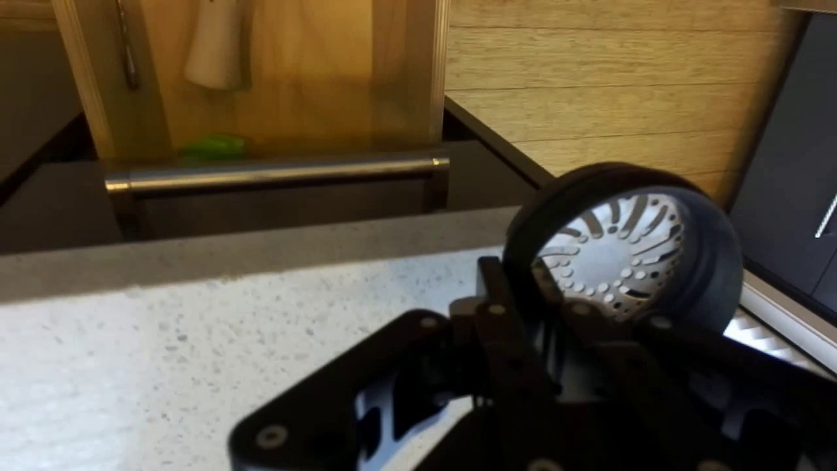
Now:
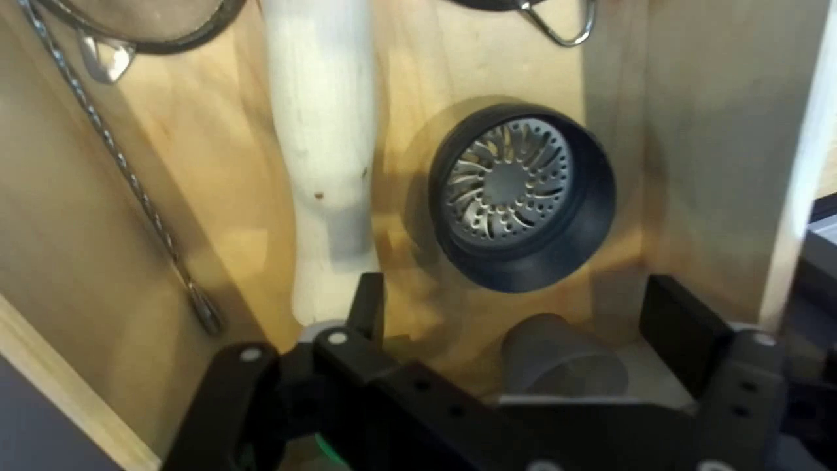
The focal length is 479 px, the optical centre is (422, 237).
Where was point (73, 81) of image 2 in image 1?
out of view
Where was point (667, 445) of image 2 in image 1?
on the gripper
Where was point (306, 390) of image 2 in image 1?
on the gripper
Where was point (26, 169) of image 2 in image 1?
out of view
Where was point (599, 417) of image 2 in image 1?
on the gripper
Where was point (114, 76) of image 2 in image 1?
out of view
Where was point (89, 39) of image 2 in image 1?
out of view
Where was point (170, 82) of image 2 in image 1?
out of view
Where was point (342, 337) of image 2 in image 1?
on the gripper
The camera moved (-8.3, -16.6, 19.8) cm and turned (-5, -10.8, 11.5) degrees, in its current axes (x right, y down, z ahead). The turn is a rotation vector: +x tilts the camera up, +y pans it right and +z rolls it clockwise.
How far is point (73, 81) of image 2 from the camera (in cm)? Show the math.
In image 1: out of view, so can't triangulate
Depth ≈ 17.5 cm
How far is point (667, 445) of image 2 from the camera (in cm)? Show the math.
In image 1: it moves with the camera, so can't triangulate
Depth ≈ 8.4 cm
